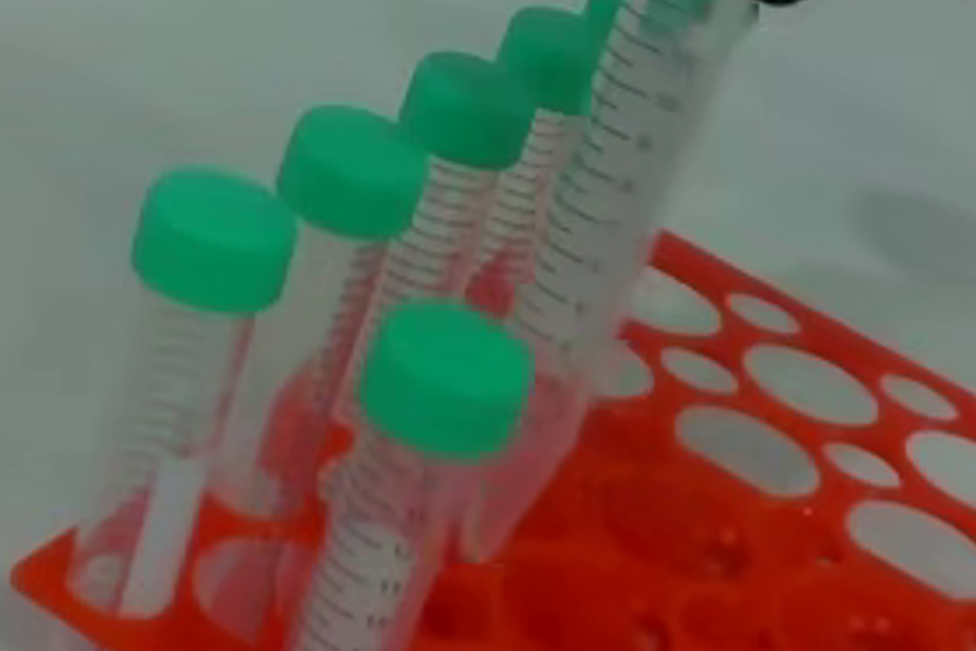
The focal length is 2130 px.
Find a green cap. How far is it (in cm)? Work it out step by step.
Pixel: (449, 372)
Edge pixels: (370, 350), (520, 410)
Size in pixels = √((520 − 370)² + (410 − 350)²) = 162 px
True size ≈ 2.0 cm
Distance from the camera = focal length × true size / size in pixels = 2130 × 2.0 / 162 = 26.3 cm
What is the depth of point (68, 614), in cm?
30.4
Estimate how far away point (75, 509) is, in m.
0.412
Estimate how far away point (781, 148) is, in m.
0.665
